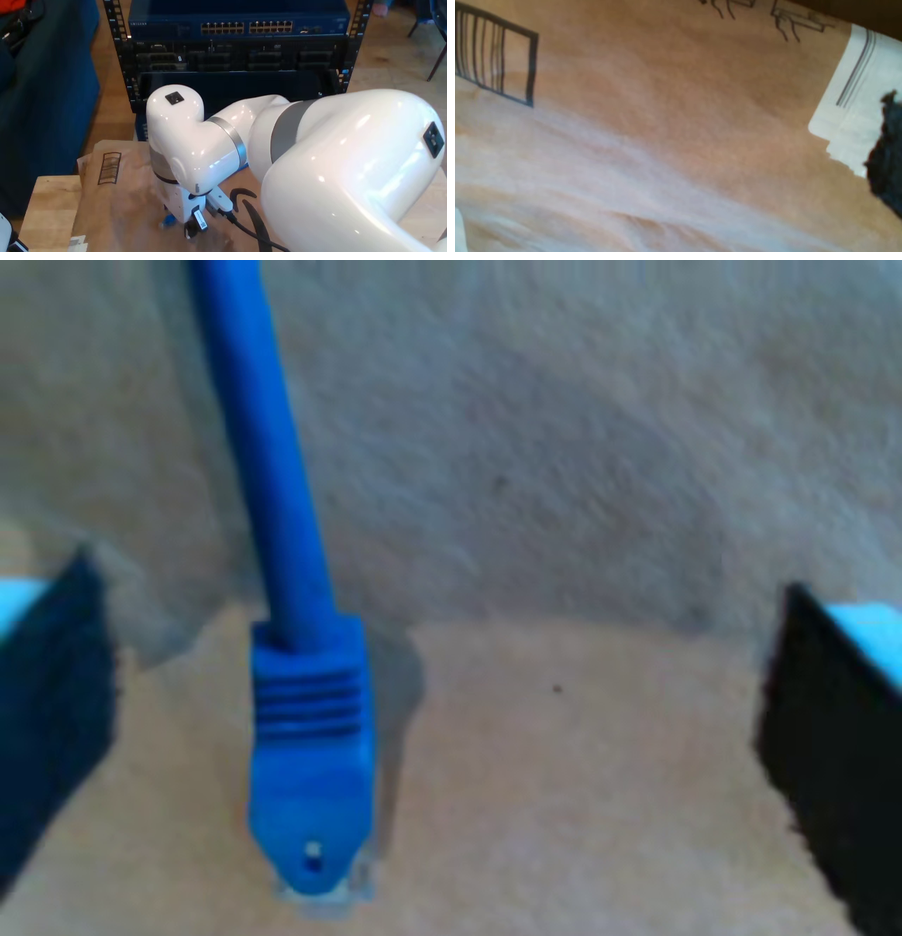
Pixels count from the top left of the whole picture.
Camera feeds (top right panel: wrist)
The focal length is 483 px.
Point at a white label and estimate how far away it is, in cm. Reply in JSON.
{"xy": [855, 109], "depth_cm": 15.5}
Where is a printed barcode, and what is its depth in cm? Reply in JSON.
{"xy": [469, 47], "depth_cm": 18.4}
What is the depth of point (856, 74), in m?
0.15
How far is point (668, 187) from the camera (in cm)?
20.5
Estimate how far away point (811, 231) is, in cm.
19.1
